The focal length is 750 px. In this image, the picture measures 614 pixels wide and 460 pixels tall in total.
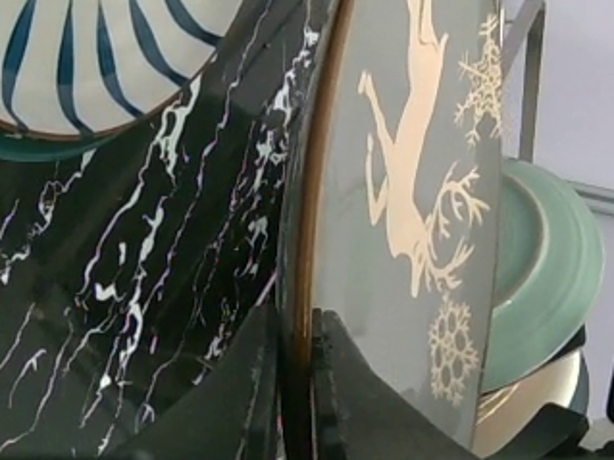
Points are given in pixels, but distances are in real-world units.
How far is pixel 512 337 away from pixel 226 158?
0.189m

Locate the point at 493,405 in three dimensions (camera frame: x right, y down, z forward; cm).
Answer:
(12.0, 11.2, 48.3)

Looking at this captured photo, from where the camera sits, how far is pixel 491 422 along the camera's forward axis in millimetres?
489

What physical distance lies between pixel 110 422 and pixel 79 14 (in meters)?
0.218

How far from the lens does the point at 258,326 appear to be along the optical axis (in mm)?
121

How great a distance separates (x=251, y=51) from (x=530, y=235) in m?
0.194

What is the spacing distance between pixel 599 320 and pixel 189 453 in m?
1.004

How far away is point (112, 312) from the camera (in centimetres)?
37.2

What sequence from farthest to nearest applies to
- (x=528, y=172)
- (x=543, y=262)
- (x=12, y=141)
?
1. (x=528, y=172)
2. (x=543, y=262)
3. (x=12, y=141)

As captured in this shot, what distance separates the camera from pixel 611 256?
1.011m

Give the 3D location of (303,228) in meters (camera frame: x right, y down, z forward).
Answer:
(-0.001, 0.000, 0.123)

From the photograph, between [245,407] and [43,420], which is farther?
[43,420]

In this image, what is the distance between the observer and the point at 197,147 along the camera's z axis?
403 mm

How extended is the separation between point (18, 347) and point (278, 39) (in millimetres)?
238

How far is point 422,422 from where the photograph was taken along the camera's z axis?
0.278ft

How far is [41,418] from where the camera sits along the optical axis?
34.2cm

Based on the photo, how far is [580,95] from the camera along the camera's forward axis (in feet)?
2.699

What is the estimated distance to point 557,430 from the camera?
0.341 m

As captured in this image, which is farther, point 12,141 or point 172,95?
point 172,95

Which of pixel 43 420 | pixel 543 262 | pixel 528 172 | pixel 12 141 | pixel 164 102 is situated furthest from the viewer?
pixel 528 172

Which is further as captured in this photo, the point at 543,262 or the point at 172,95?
the point at 543,262

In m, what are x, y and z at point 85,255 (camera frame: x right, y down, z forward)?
(-0.101, 0.011, 0.342)

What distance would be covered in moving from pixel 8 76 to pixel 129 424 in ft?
0.661
